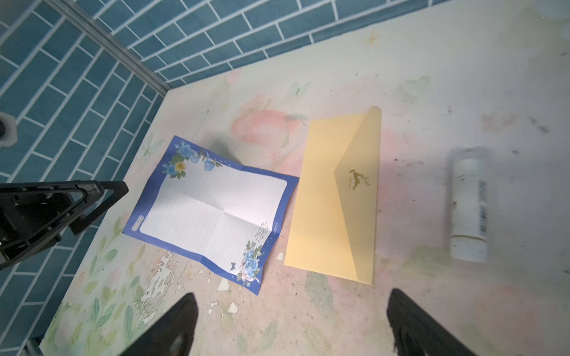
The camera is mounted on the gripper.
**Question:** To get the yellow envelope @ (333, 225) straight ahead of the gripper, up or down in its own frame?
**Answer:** Down.

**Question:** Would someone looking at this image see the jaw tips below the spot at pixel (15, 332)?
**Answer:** No.

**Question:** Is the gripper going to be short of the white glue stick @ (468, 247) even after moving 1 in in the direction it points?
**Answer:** Yes.

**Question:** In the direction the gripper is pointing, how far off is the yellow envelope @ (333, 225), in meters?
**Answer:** Approx. 0.148 m.

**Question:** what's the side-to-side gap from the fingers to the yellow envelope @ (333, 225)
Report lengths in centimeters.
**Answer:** 5.9 cm right.

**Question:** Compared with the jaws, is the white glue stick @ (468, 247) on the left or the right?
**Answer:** Right.

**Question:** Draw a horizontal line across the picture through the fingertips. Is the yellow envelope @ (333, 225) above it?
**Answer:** Yes.

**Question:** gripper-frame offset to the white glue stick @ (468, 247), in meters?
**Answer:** 0.157 m right, 0.036 m down, 0.071 m forward.

